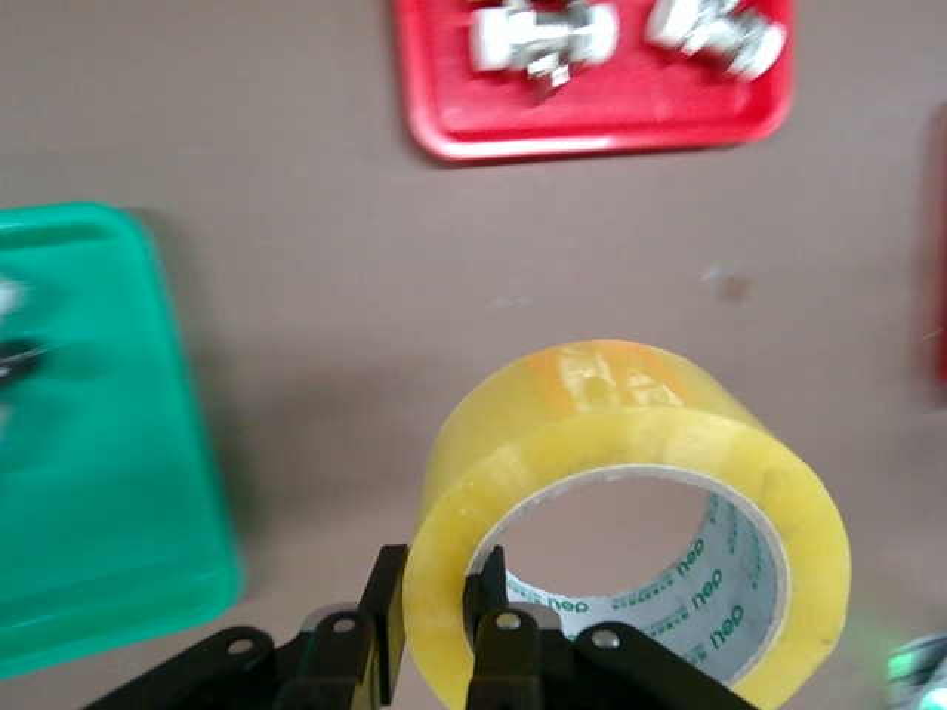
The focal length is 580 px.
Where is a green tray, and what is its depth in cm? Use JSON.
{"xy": [120, 550], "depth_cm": 45.6}
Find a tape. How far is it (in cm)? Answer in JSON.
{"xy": [750, 602], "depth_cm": 14.7}
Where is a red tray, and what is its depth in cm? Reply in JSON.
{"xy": [645, 99], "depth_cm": 49.7}
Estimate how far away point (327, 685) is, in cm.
9.2
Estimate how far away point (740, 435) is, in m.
0.121
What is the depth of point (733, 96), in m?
0.517
